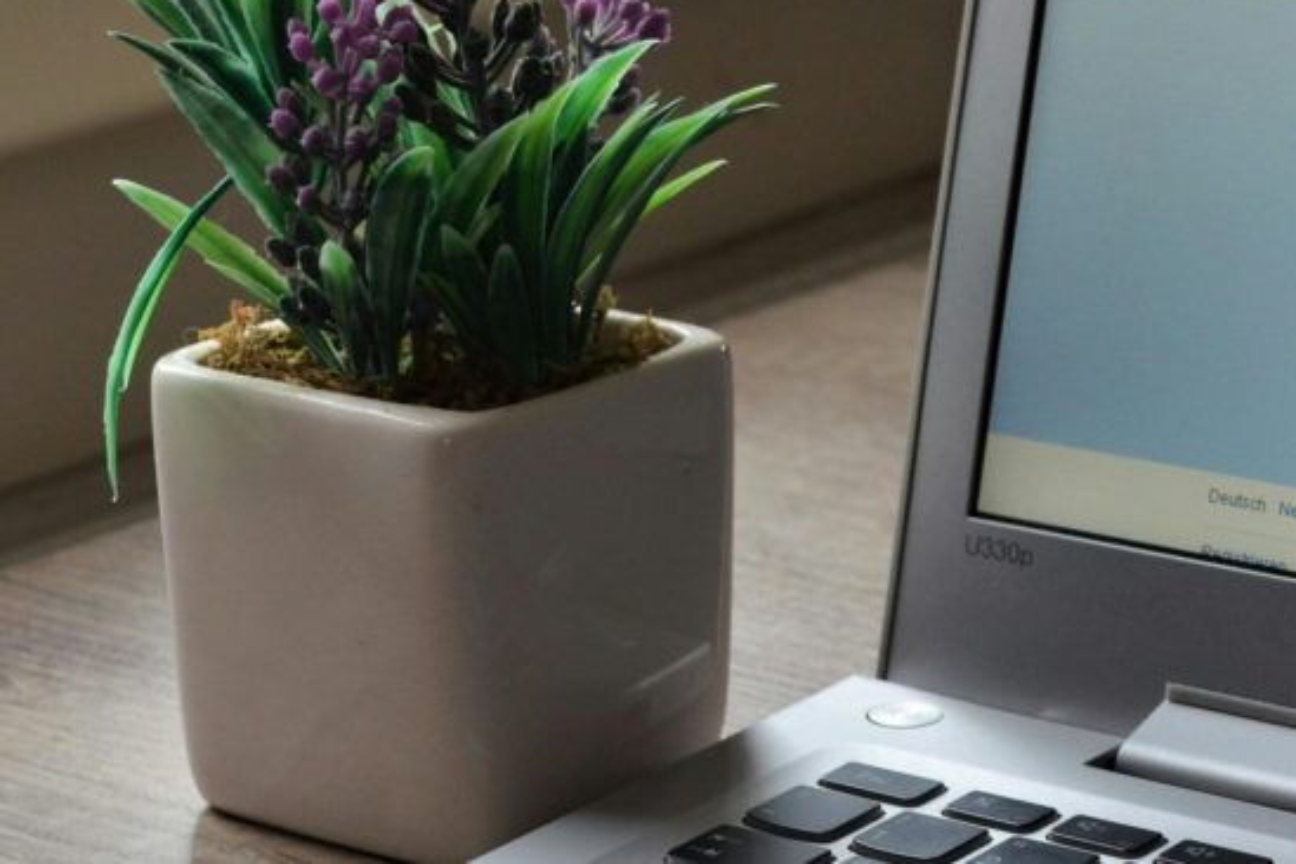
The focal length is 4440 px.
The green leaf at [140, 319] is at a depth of 68.8 centimeters.
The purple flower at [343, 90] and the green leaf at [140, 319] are 5.0 centimeters apart.
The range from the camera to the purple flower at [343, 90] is 67.4 centimeters.
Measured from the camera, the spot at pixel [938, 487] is 71.2 centimeters away.
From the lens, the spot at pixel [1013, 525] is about 70.7 centimeters away.
